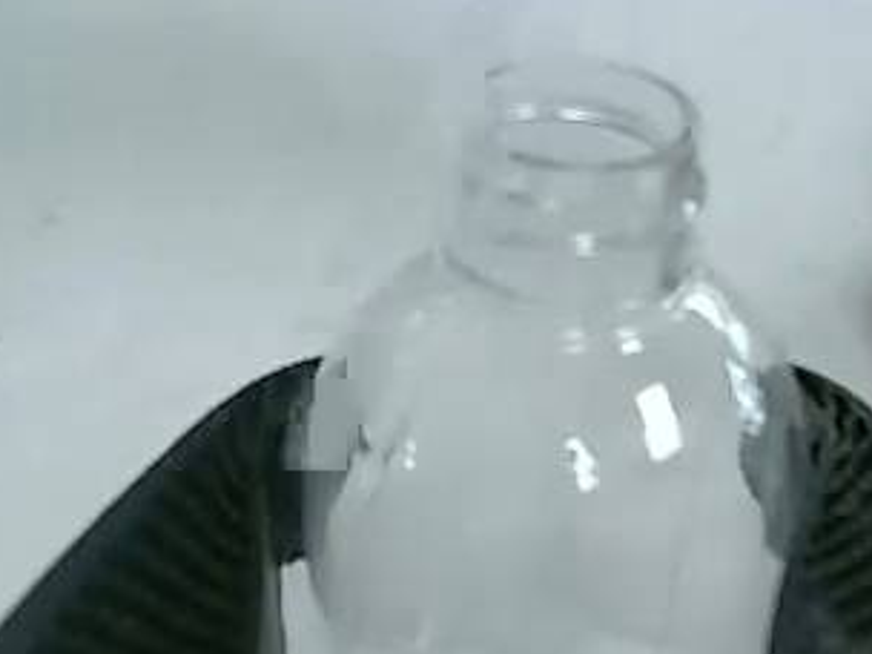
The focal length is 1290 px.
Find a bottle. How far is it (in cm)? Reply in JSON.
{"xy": [552, 425], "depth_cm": 11.7}
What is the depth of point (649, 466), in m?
0.117
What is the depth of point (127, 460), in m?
0.261
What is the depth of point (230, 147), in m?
0.350
